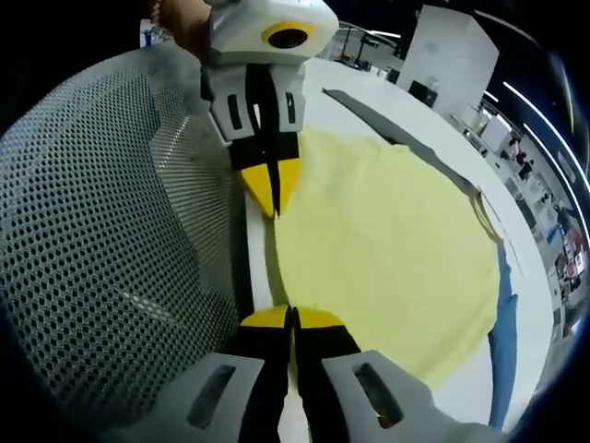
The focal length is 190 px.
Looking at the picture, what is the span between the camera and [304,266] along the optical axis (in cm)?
14.6

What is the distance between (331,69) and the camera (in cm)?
81.5

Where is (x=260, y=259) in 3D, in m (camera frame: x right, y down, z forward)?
(-0.024, 0.029, 0.145)

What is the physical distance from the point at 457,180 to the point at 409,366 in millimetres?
381

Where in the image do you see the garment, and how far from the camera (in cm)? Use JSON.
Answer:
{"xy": [386, 249], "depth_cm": 16.6}

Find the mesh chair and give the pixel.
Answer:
(112, 230)

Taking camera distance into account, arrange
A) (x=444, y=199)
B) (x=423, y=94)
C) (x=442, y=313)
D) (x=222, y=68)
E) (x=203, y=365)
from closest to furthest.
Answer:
1. (x=203, y=365)
2. (x=222, y=68)
3. (x=442, y=313)
4. (x=444, y=199)
5. (x=423, y=94)

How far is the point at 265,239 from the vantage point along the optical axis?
0.156m

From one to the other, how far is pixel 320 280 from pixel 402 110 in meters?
0.712

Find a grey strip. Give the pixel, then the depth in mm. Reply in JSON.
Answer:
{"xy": [378, 120], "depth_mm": 381}

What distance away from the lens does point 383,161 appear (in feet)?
0.831

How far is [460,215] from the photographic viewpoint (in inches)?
8.93

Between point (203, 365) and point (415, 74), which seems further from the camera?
point (415, 74)

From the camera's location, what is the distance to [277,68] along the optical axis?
11.6 cm

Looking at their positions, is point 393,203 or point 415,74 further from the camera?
point 415,74

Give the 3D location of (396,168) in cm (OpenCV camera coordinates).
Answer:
(15.4, -7.7, 25.1)

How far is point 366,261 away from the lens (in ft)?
0.511

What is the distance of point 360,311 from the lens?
12.9 cm

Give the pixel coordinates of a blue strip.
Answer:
[502, 369]

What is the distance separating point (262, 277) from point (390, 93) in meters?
1.025

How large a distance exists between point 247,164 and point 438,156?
0.458m
